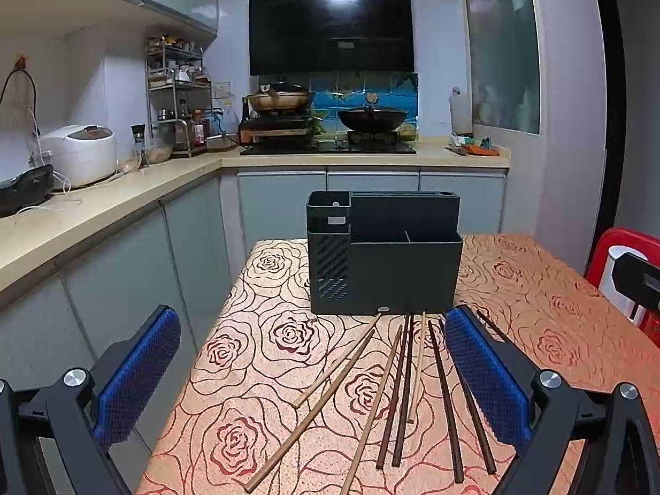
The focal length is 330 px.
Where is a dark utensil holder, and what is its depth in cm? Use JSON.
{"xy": [380, 250], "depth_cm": 42.1}
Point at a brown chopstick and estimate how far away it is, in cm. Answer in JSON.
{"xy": [445, 393], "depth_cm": 29.8}
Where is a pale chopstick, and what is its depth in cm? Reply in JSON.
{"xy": [327, 373], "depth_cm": 34.6}
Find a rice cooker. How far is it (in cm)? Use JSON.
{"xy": [83, 153], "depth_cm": 89.4}
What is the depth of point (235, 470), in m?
0.224
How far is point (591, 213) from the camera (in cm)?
90.3
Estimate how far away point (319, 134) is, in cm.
179.1
